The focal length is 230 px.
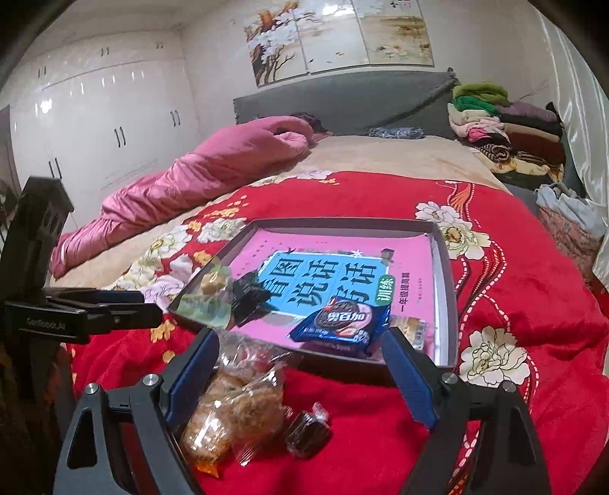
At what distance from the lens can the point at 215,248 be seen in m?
0.375

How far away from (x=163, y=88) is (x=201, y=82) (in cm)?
50.9

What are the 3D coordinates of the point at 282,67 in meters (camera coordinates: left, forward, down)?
(0.199, 1.750, -2.053)

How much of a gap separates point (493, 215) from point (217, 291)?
496 millimetres

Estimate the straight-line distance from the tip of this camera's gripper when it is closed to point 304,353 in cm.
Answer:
5.4

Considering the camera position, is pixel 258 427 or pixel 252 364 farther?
pixel 252 364

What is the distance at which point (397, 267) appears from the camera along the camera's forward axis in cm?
27.3

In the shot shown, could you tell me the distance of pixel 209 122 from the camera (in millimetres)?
2351

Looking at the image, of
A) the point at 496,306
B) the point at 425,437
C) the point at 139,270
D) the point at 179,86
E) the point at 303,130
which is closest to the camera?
the point at 425,437

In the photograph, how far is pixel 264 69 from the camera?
1.812m

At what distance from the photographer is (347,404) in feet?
0.509

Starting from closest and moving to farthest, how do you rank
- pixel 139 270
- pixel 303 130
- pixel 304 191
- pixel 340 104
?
pixel 139 270 < pixel 304 191 < pixel 303 130 < pixel 340 104

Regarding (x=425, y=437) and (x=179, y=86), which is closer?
(x=425, y=437)

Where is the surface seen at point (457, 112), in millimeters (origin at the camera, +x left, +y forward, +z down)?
(-1147, 1150, -1135)

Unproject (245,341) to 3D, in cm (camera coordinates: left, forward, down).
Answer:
(4.5, 17.7, 6.0)

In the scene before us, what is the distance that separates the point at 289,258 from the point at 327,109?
1986 mm

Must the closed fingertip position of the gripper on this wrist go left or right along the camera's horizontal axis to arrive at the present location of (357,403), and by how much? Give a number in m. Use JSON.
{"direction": "right", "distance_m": 0.041}

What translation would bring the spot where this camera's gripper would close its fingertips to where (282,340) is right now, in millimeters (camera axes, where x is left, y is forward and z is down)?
(21, 94, 36)

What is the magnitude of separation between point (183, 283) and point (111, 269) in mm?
340

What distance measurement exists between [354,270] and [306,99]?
7.022 ft

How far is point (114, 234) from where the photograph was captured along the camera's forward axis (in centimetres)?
63.5

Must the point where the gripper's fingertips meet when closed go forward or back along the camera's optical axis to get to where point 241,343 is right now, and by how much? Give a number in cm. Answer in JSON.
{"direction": "forward", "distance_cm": 4.7}

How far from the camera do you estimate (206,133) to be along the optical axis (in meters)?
2.459

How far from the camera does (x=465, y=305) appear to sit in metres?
0.190

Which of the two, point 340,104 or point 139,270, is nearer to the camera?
point 139,270

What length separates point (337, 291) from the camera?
26.3cm

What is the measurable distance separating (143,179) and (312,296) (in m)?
0.905
